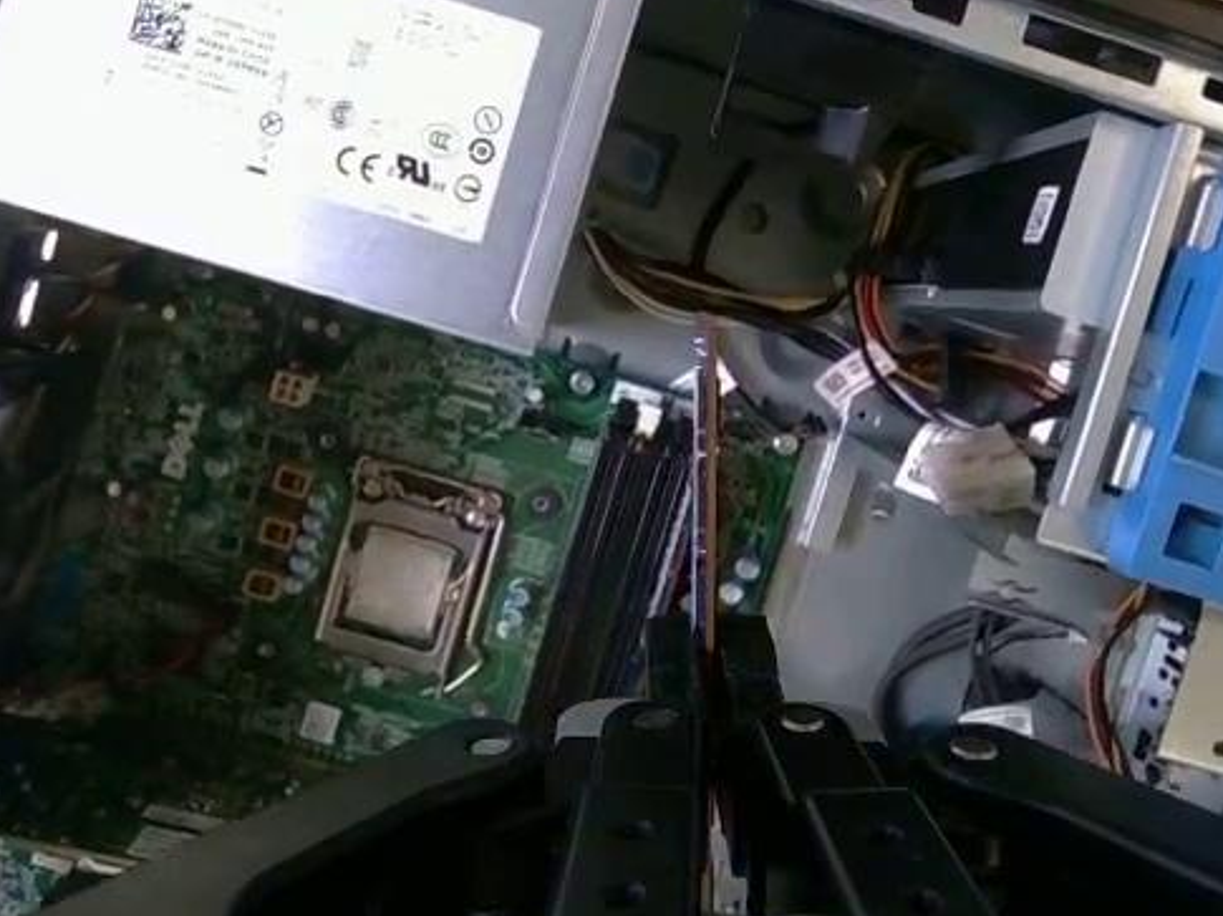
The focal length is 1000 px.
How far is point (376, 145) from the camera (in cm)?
19.0
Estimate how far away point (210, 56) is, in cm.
18.8
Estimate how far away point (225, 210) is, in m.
0.190
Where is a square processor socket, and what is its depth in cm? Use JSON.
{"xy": [419, 538], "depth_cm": 33.2}
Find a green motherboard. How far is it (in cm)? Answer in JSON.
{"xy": [218, 652], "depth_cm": 33.8}
